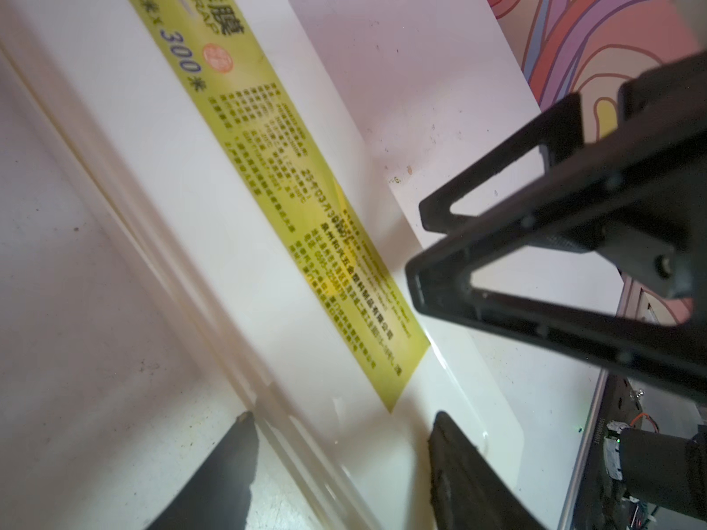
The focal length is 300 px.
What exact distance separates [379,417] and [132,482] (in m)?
0.112

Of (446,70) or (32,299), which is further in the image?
(446,70)

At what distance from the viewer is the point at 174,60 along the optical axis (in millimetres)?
77

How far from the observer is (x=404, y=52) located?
0.283 m

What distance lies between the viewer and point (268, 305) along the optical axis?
8.0cm

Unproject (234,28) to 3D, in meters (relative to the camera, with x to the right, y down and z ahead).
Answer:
(-0.039, -0.072, 0.094)

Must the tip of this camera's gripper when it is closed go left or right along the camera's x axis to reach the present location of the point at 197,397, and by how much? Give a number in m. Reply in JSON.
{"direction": "left", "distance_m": 0.070}

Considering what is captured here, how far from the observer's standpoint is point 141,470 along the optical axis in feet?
0.404

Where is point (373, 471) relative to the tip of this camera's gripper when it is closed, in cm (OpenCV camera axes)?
(1.1, 1.0, -0.5)

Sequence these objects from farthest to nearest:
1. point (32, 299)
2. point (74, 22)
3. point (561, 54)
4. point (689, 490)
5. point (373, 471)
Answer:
point (561, 54), point (689, 490), point (32, 299), point (373, 471), point (74, 22)

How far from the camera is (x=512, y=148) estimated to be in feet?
0.465

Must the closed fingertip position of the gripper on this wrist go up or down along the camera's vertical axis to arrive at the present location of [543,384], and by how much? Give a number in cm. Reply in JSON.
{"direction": "down", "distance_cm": 6.2}

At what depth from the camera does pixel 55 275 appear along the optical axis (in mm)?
118

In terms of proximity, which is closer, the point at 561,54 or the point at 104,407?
the point at 104,407

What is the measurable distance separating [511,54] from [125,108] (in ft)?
1.678

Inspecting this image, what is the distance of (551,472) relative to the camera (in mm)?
286

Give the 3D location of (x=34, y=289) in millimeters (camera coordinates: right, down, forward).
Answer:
(-131, 9, 114)

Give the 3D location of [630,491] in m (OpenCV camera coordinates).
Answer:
(0.278, 0.214, 0.316)

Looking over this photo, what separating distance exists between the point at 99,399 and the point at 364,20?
315 millimetres

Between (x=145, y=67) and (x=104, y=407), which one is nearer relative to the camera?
(x=145, y=67)

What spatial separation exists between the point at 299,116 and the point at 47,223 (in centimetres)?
11.8

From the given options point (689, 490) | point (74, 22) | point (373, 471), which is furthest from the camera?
point (689, 490)

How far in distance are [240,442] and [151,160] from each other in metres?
0.071

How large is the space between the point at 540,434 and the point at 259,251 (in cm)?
32.5

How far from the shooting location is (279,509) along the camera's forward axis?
0.150m

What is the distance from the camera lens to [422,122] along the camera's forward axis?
278mm

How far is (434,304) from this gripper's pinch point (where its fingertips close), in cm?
4.9
